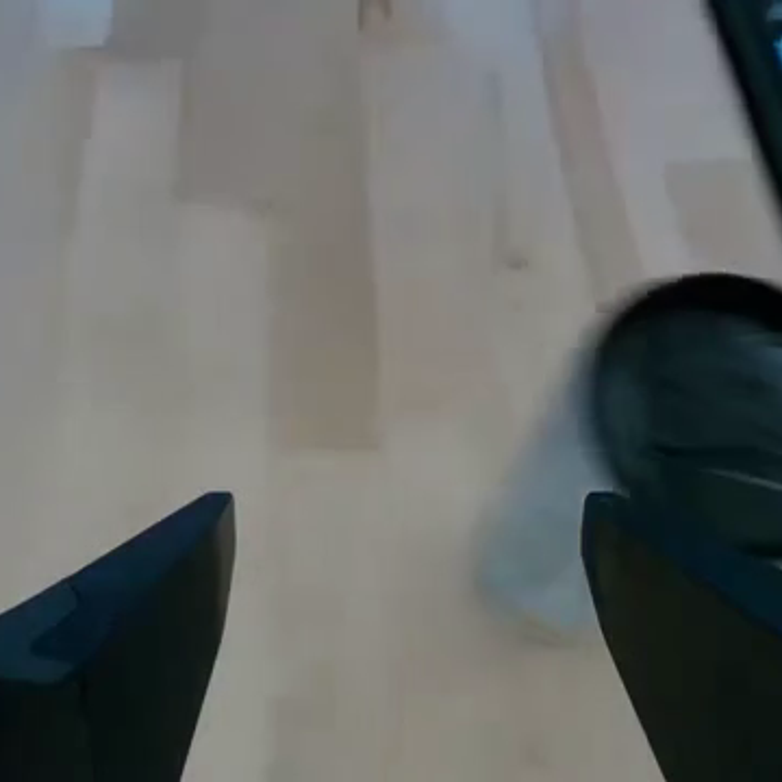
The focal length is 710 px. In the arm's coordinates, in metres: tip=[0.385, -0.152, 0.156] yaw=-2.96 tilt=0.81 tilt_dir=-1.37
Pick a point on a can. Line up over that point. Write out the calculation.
Can: at (702, 435)
Where the gripper would land: (382, 648)
Offset right in the picture ≈ 0.052 m
Offset up in the picture ≈ 0.015 m
Picture right, in the arm's axes = (cos(yaw), sin(yaw)) = (cos(-2.96), sin(-2.96)) = (-0.984, -0.181)
Picture up, in the arm's axes = (-sin(yaw), cos(yaw)) = (0.181, -0.984)
Move = offset right * picture right + offset up * picture up = 0.052 * (-0.984, -0.181) + 0.015 * (0.181, -0.984) = (-0.048, -0.024) m
Goal = tip + move = (0.385, -0.152) + (-0.048, -0.024) = (0.337, -0.176) m
Distance to move = sqrt((-0.048)^2 + (-0.024)^2) = 0.054 m
Lined up before moving (within 0.02 m)? 0.054 >= 0.02, so no
